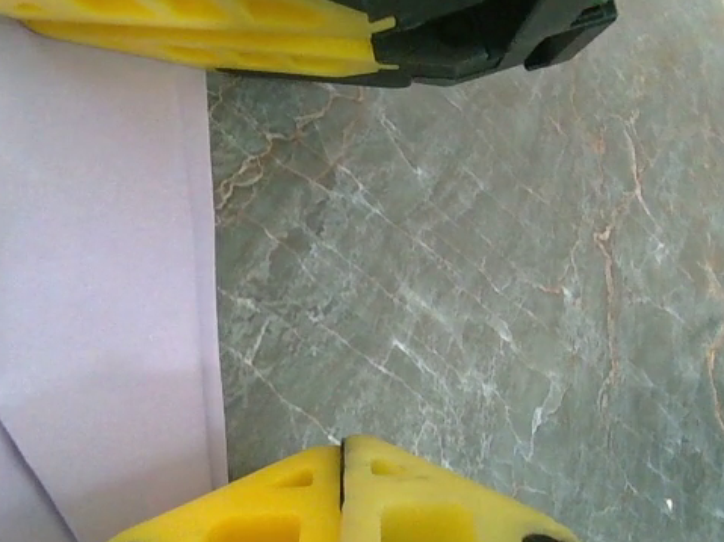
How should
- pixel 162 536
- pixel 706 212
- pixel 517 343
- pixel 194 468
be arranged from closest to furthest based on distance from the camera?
pixel 162 536, pixel 194 468, pixel 517 343, pixel 706 212

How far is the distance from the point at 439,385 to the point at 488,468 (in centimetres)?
2.1

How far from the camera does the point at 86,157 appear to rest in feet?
0.308

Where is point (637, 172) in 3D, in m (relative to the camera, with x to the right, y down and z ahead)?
(0.110, -0.039, 0.239)

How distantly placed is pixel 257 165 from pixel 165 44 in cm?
3.3

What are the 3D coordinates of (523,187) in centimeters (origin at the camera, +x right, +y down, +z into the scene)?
(4.9, -2.5, 18.1)

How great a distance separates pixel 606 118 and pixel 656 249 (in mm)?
56

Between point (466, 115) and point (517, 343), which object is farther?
point (466, 115)

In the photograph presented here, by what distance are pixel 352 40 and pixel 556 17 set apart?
0.088 feet

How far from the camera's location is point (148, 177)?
10.1cm

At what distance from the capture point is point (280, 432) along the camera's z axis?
10.3 cm

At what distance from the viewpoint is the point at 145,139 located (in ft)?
0.334

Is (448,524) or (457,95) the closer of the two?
(448,524)

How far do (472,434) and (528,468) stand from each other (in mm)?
19

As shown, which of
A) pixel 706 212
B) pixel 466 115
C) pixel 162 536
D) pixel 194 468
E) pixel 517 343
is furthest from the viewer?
pixel 706 212

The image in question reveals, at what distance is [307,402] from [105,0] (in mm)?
72

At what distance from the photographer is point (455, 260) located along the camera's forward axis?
5.85 inches

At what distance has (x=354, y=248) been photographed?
0.422 feet

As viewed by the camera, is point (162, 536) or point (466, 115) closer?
point (162, 536)

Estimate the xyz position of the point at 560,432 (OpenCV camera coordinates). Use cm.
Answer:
(4.9, 4.0, 15.1)

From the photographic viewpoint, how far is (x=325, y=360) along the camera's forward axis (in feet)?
0.374

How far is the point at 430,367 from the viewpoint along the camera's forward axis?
0.130 meters

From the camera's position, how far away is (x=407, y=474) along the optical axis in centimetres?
7.9
